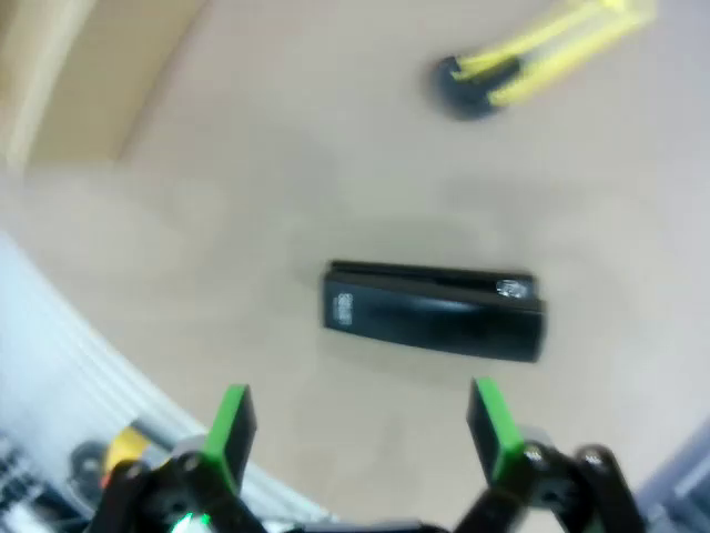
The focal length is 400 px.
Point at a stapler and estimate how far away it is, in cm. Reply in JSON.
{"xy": [433, 312], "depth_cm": 18.8}
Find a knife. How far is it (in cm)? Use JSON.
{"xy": [531, 58], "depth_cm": 18.2}
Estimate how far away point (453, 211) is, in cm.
21.7
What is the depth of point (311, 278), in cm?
24.0
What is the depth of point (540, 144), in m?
0.199
